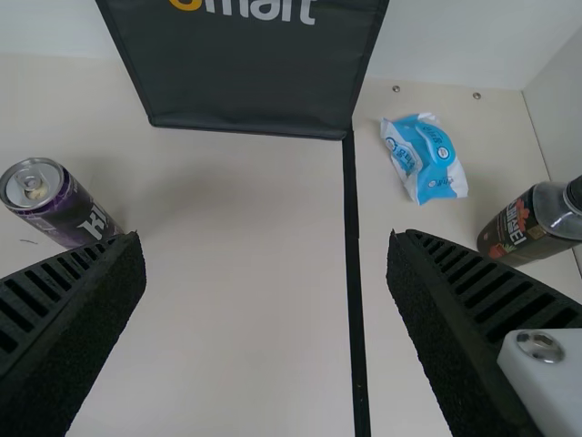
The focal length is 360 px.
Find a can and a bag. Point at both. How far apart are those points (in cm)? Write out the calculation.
Can: at (39, 190), depth ~ 31.0 cm
Bag: at (275, 67), depth ~ 42.8 cm
Offset across the image ~ 25.6 cm
Depth offset = 42.8 - 31.0 = 11.8 cm
Straight-line distance = sqrt(offset across the image**2 + depth offset**2) = sqrt(25.6**2 + 11.8**2) = 28.2 cm
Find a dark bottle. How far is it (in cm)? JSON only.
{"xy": [538, 225], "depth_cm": 36.9}
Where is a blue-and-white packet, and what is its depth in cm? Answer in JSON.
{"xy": [425, 159], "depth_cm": 46.5}
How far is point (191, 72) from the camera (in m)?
0.439
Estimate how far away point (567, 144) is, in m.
0.510
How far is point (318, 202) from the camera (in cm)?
49.0
